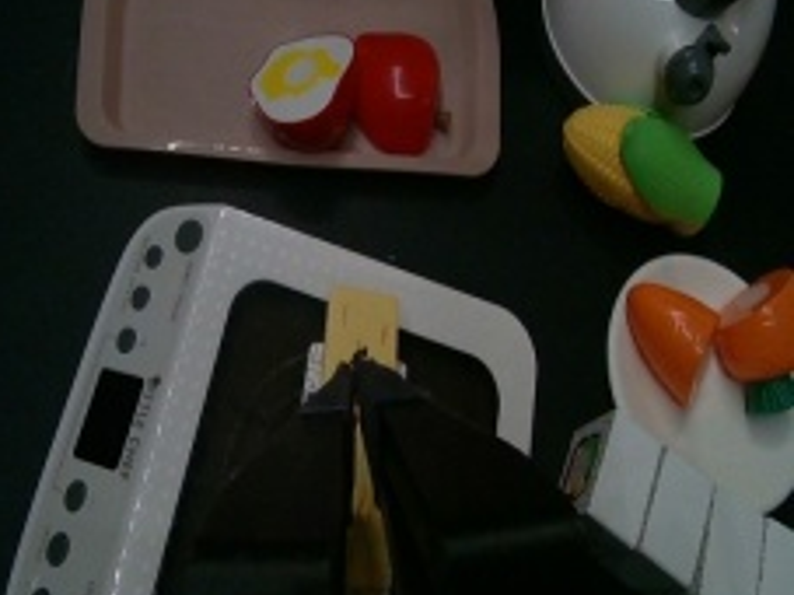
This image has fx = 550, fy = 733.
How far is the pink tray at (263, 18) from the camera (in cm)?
30.4
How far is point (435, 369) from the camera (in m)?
0.231
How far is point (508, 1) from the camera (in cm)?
33.9
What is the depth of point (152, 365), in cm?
22.2
